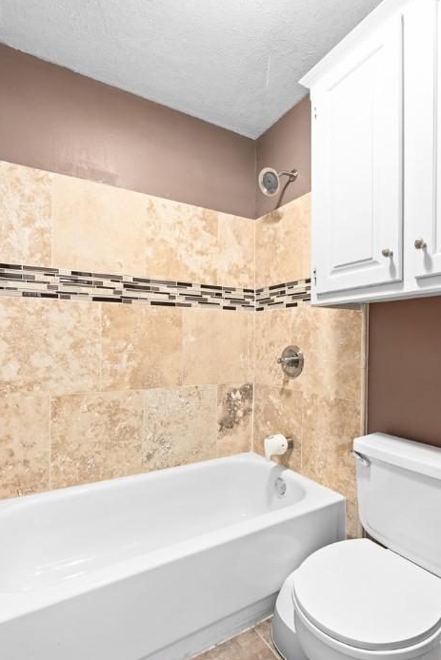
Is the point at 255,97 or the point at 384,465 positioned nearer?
the point at 384,465

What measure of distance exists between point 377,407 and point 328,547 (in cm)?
61

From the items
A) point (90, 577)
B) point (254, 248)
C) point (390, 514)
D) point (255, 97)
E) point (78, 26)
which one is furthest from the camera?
point (254, 248)

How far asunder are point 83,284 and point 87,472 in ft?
3.14

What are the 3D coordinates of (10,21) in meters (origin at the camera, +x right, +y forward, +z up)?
(-0.91, 1.51, 1.34)

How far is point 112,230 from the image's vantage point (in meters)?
1.83

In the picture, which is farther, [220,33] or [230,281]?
[230,281]

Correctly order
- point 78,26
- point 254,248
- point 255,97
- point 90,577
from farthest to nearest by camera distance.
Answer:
point 254,248
point 255,97
point 78,26
point 90,577

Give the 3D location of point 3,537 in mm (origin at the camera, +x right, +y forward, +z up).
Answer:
(-924, 1431, -886)

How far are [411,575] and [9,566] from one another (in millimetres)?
1562

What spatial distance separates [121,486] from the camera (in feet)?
5.76

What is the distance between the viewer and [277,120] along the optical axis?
2145 mm

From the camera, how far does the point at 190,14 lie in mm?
1465

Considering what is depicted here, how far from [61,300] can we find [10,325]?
0.25 m

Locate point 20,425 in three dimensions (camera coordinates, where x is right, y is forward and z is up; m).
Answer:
(-0.94, 1.59, -0.45)

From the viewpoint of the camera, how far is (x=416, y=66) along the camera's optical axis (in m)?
1.09

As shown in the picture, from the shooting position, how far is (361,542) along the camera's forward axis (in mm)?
1277

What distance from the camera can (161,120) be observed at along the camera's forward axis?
79.3 inches

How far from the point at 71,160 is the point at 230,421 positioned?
67.5 inches

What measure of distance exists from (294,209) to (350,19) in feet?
2.65

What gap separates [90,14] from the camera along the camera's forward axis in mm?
1478

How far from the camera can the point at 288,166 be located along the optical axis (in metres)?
2.06

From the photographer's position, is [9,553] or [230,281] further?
[230,281]
